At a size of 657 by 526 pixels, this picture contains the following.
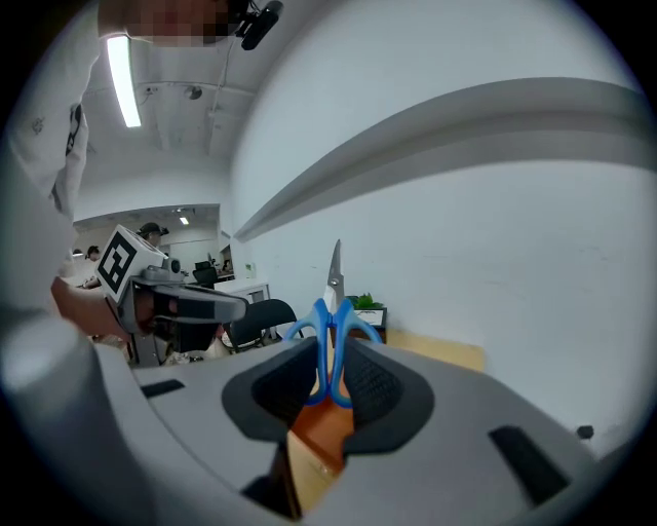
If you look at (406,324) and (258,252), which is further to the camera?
(258,252)

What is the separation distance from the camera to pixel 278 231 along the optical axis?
1385 mm

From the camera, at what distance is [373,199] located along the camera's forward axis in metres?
0.625

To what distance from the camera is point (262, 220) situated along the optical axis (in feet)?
5.571

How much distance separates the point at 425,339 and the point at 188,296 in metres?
0.695

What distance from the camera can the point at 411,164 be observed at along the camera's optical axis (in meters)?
0.475

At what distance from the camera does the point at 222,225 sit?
8.727 ft

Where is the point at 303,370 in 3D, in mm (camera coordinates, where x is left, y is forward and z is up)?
(17, 82, -66)

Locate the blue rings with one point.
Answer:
[332,338]

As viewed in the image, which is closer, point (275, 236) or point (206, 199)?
point (275, 236)

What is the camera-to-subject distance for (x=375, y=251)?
66.5 centimetres

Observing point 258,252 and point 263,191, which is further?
point 258,252

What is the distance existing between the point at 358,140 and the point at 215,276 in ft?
11.725

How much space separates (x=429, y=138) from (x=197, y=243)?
19.758 ft

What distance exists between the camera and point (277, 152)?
0.887 m

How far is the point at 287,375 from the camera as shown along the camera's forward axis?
6.7 cm

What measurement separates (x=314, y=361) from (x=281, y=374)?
42mm

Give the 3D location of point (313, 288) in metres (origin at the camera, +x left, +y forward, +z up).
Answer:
(0.129, 1.093, -0.187)
